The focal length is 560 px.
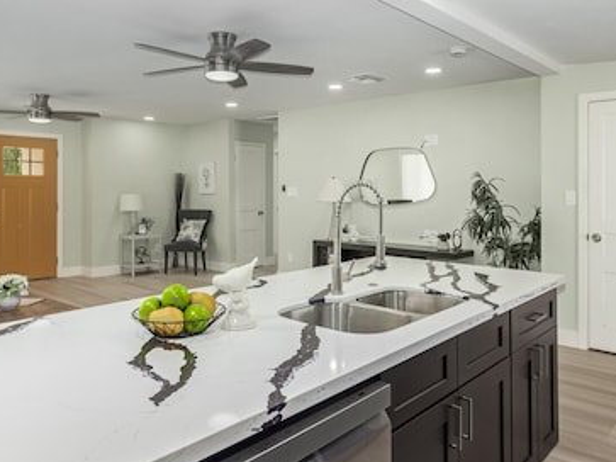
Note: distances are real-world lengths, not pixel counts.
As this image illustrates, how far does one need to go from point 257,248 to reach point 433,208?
3.64 metres

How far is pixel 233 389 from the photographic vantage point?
125 centimetres

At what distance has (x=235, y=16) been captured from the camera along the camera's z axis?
10.2 feet

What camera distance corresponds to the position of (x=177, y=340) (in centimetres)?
162

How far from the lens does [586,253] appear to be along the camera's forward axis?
4515mm

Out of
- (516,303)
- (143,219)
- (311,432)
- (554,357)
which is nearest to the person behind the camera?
(311,432)

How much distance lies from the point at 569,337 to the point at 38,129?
672 cm

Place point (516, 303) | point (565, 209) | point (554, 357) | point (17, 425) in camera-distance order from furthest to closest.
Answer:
point (565, 209) > point (554, 357) > point (516, 303) > point (17, 425)

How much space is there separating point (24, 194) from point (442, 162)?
5402 mm

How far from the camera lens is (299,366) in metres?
1.42

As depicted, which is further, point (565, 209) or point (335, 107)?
point (335, 107)

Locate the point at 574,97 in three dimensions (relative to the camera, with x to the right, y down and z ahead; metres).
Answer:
(2.12, -1.07, 4.43)

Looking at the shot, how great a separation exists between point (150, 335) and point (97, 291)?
220 inches

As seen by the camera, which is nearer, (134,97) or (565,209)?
(565,209)

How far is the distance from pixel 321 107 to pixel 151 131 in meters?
3.05

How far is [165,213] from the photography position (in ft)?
28.5

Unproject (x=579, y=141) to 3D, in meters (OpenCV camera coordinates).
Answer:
(2.15, -0.71, 4.44)

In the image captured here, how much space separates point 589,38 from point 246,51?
7.26 ft

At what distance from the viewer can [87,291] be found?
685 centimetres

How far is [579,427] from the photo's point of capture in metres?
3.18

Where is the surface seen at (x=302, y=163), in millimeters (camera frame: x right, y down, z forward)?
(-65, -850, 7012)

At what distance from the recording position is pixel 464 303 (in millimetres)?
2172

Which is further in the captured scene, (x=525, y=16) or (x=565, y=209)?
(x=565, y=209)
